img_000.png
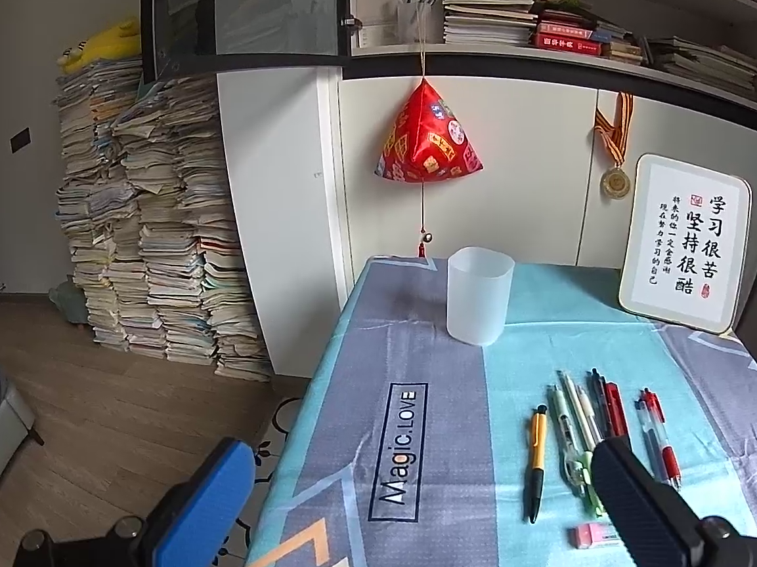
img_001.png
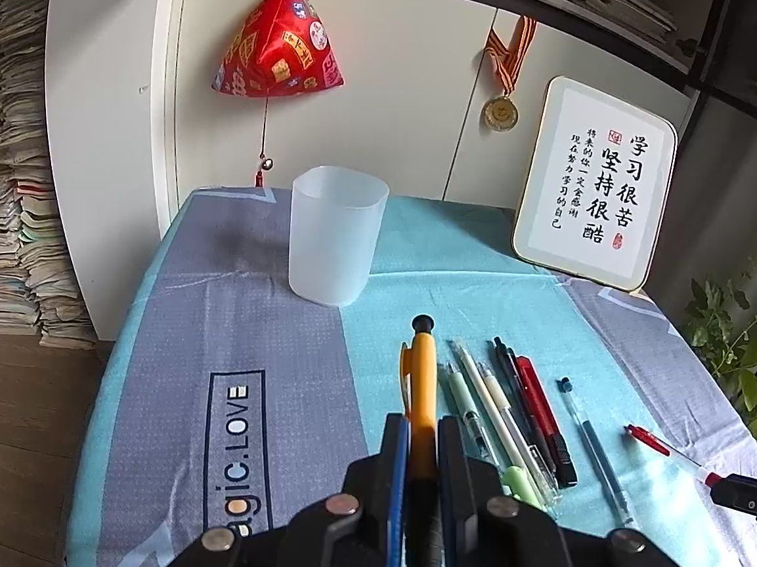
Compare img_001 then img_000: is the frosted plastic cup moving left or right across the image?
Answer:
right
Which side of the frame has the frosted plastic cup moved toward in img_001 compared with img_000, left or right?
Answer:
left
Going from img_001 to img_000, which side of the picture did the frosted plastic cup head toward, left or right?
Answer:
right
